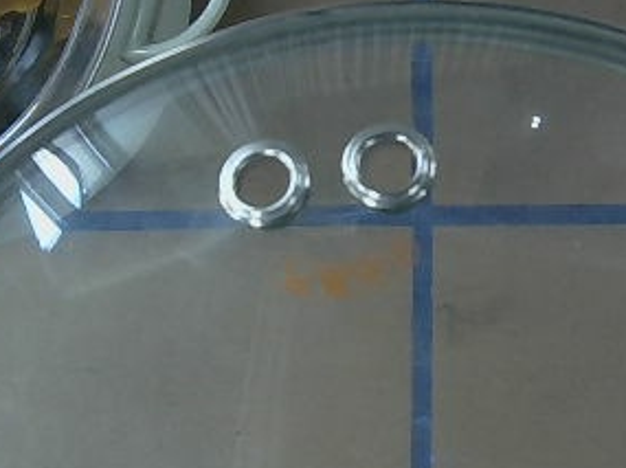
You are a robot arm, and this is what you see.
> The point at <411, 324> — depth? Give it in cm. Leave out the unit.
49.8
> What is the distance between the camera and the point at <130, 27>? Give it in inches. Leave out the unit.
15.0
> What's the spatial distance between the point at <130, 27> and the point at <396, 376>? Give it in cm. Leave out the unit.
21.9
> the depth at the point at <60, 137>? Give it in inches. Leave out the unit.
8.1
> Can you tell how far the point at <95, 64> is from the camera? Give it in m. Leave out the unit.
0.374
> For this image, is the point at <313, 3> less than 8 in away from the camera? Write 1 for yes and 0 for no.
0
